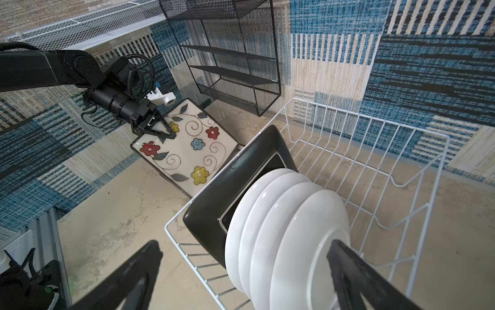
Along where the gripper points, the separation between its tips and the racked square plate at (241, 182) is 15 cm.
